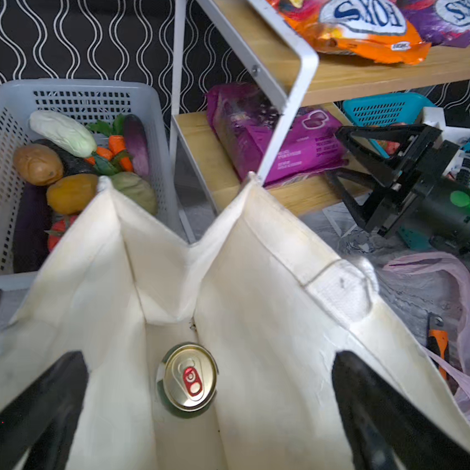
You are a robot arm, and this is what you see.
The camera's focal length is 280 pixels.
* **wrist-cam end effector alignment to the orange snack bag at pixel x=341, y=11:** Right by 9.5 cm and up by 11.6 cm.
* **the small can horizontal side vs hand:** Left.
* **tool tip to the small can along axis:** 12.5 cm.
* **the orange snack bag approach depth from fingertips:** 17.3 cm.
